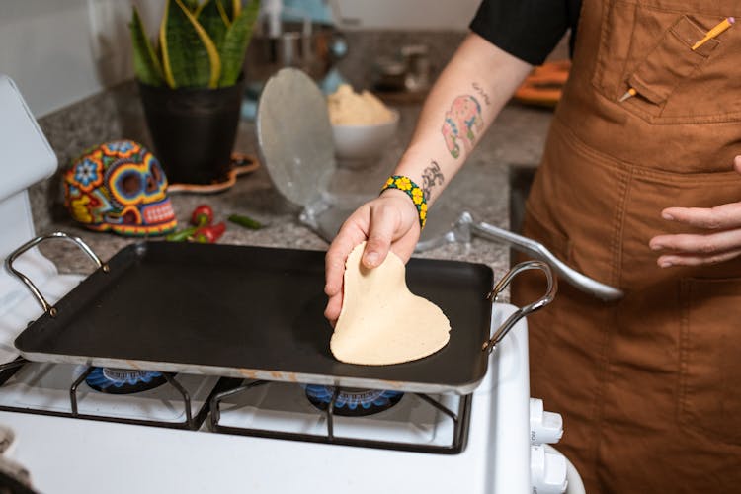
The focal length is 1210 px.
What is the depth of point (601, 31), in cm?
130.8
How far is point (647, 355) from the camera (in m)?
1.354
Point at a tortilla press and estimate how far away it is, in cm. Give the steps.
Pixel: (312, 155)
Endpoints: (261, 94), (421, 244)
Size in pixels = sqrt((421 - 261)**2 + (244 - 94)**2) = 219 px
Real size ~ 26.7 cm
Depth = focal length * real size / size in pixels = 1210 * 26.7 / 219 = 147.5 cm
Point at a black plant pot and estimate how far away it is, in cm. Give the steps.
Pixel: (193, 129)
Endpoints: (178, 89), (211, 183)
Size in pixels = sqrt((211 - 178)**2 + (183 - 89)**2) = 100 px
Real size ~ 12.4 cm
Depth = focal length * real size / size in pixels = 1210 * 12.4 / 100 = 150.0 cm
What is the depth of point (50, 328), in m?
1.139
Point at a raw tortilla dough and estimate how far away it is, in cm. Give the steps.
Pixel: (384, 316)
Endpoints: (345, 277), (426, 356)
Size in pixels = sqrt((426 - 345)**2 + (356 - 277)**2) = 113 px
Real size ~ 10.6 cm
Depth = focal length * real size / size in pixels = 1210 * 10.6 / 113 = 113.5 cm
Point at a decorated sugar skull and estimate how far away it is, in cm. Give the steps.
Pixel: (120, 191)
Endpoints: (67, 169), (174, 214)
Size in pixels = sqrt((174 - 67)**2 + (214 - 169)**2) = 116 px
Real size ~ 13.3 cm
Depth = focal length * real size / size in pixels = 1210 * 13.3 / 116 = 138.7 cm
